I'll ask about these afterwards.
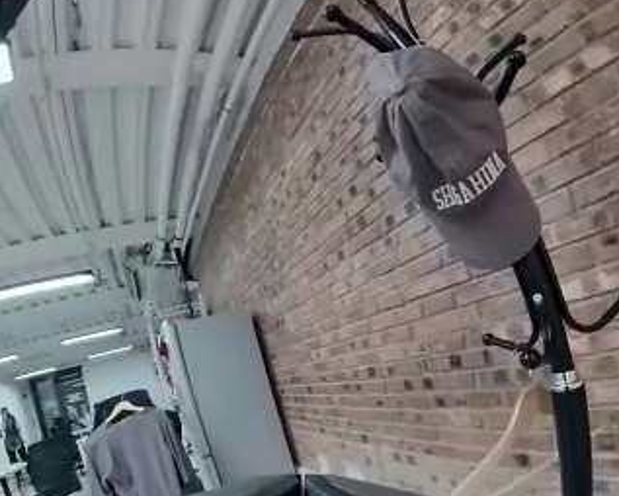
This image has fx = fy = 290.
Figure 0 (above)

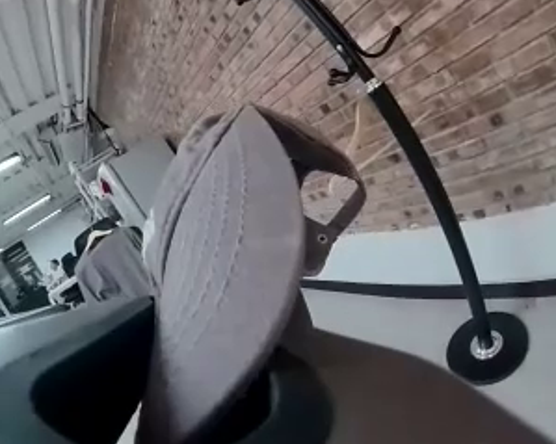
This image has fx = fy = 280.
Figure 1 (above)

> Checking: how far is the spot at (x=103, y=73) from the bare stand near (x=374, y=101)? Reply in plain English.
Roughly 271.2 centimeters.
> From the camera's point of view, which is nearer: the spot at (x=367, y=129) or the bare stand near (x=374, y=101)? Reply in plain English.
Should be the bare stand near (x=374, y=101).
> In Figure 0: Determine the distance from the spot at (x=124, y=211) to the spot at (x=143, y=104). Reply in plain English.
The distance is about 139.8 centimeters.
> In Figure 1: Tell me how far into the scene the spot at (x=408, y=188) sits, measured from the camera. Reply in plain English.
Its depth is about 120.8 centimeters.
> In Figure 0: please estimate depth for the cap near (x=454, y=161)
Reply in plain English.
It's roughly 28.9 centimeters from the lens.
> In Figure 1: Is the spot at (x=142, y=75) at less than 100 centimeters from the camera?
No.
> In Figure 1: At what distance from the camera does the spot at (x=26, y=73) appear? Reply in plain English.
The depth is 179.0 centimeters.
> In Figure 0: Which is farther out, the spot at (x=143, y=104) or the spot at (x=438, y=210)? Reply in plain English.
That's the spot at (x=143, y=104).
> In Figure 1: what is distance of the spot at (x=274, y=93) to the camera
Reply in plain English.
I'd say 127.6 centimeters.
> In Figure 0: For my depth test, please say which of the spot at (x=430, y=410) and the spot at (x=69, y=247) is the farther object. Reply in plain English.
The spot at (x=69, y=247) lies farther out.
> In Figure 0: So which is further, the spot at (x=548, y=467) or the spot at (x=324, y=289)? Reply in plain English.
The spot at (x=324, y=289), by depth.
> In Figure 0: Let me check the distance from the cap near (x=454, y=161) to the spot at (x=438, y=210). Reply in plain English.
Estimated: 6.0 centimeters.
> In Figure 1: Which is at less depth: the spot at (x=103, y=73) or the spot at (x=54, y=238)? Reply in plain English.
That's the spot at (x=103, y=73).
